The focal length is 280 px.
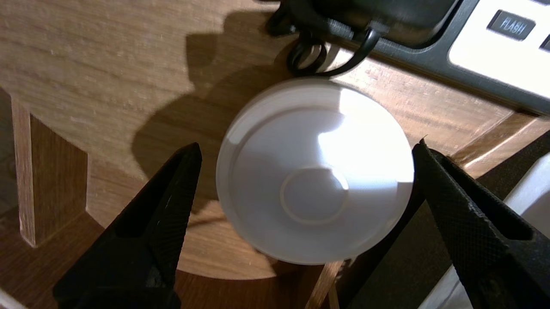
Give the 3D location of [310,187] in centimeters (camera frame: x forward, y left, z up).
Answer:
(10.7, -1.3, -1.2)

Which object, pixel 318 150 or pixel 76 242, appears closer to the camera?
pixel 318 150

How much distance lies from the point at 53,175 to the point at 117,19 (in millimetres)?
182

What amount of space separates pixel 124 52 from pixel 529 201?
0.567 metres

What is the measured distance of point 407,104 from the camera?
0.495 feet

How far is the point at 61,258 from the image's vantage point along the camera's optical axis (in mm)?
265

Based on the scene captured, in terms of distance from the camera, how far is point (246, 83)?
0.158 metres

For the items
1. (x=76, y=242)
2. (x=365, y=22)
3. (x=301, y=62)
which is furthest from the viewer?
(x=76, y=242)

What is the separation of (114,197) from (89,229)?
0.044m

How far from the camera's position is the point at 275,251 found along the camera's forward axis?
0.395ft

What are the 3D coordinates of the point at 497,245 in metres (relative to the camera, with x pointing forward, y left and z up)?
(0.069, -0.055, -0.022)

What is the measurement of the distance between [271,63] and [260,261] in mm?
235

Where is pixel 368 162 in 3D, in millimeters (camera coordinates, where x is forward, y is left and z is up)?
(106, -35, -3)

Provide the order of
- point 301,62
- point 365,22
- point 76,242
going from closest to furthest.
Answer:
point 365,22
point 301,62
point 76,242

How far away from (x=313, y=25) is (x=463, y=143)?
0.108m

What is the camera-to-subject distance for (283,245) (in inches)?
4.67

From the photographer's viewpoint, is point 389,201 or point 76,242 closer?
point 389,201

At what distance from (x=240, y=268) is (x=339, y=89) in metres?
0.273

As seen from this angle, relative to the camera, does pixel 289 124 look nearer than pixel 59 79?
Yes

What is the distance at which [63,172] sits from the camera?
0.863 ft

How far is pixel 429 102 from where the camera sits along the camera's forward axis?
0.149 meters

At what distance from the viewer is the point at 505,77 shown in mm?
116

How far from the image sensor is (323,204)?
109 mm
